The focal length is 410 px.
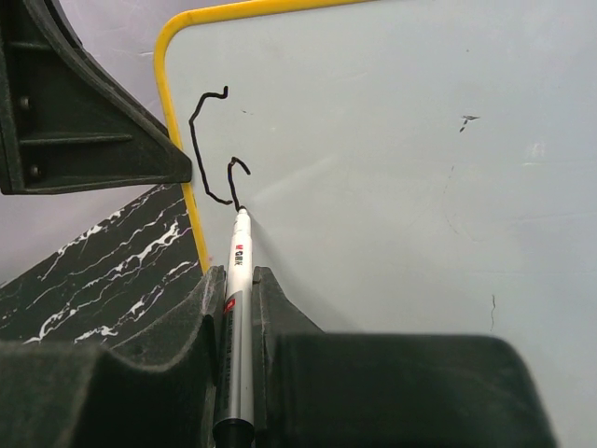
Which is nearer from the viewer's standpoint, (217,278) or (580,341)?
(217,278)

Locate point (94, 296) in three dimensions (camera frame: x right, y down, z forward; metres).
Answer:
(-0.230, 0.082, 0.434)

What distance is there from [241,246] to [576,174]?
12.8cm

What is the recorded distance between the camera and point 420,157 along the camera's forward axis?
0.170 m

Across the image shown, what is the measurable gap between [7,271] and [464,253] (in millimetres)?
578

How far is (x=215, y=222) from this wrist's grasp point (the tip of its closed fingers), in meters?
0.081

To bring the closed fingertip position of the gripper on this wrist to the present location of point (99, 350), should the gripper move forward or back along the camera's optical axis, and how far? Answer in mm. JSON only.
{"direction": "back", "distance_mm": 116}

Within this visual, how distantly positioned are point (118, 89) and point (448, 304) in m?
0.190

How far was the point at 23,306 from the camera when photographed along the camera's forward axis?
1.451ft

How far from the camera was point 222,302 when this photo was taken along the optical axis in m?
0.109

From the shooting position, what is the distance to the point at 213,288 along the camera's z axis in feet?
0.371

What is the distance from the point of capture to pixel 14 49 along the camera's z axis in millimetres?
152

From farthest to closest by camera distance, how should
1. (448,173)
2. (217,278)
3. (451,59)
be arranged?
(448,173)
(451,59)
(217,278)

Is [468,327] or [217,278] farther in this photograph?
[468,327]

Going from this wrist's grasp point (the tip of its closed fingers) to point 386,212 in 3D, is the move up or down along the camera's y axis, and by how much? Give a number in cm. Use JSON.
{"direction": "up", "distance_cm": 2.4}

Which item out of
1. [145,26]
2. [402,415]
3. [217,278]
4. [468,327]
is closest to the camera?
[402,415]

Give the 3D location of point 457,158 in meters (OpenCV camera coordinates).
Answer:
(0.062, -0.026, 0.165)

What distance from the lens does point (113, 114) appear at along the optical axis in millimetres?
183

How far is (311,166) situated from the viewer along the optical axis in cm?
18.8

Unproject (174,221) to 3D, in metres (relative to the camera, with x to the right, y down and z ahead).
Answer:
(-0.153, -0.003, 0.488)

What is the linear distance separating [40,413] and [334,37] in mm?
158

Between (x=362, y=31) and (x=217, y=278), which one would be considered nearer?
(x=217, y=278)

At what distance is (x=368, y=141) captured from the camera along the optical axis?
174mm

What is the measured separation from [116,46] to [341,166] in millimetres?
394

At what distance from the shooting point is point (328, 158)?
183 millimetres

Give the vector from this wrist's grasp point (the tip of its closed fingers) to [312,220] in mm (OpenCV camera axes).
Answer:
(28, -21, 55)

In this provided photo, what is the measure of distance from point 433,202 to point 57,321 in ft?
1.381
